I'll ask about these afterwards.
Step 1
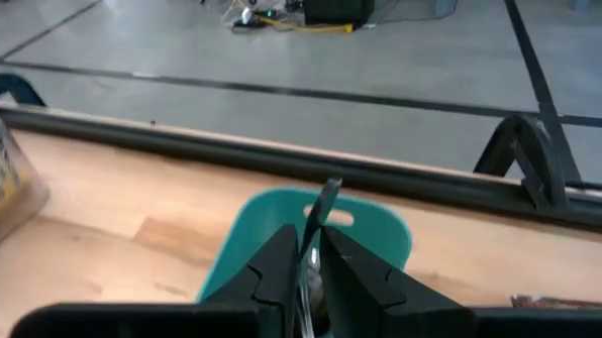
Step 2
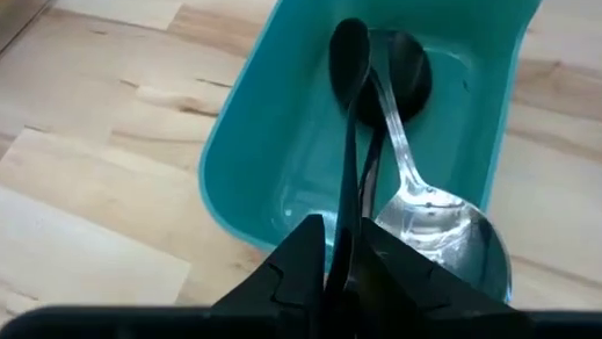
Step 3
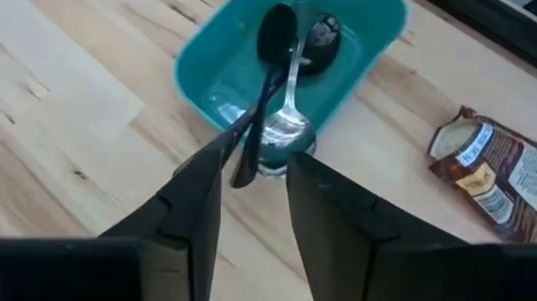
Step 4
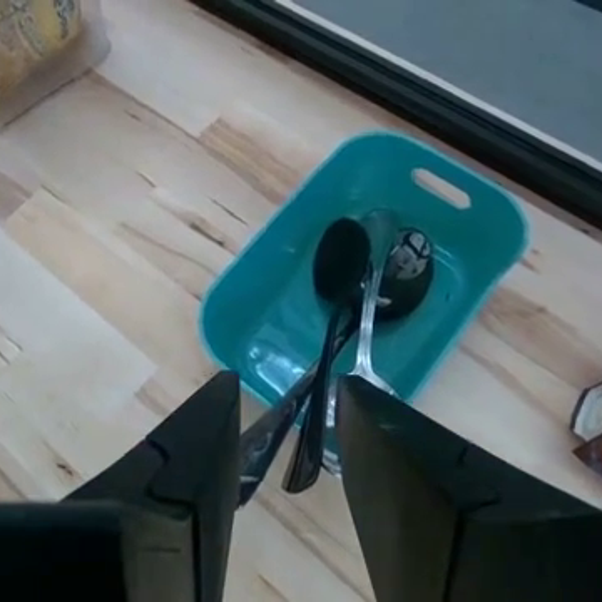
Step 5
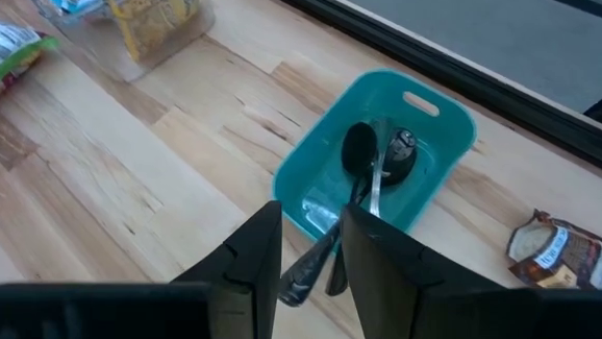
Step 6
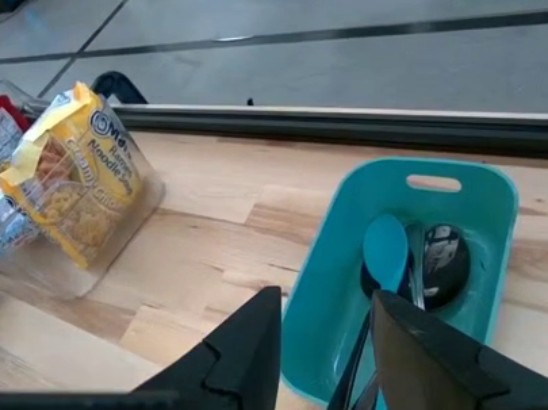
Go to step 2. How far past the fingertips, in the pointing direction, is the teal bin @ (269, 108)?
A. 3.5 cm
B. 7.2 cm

B

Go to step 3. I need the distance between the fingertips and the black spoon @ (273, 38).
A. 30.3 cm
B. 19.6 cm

B

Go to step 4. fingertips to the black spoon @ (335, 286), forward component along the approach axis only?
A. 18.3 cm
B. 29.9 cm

A

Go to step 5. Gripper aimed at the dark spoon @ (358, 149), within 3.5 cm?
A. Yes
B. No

B

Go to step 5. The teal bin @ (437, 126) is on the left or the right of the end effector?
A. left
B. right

B

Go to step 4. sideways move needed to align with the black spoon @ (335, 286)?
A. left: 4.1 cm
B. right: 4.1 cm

B

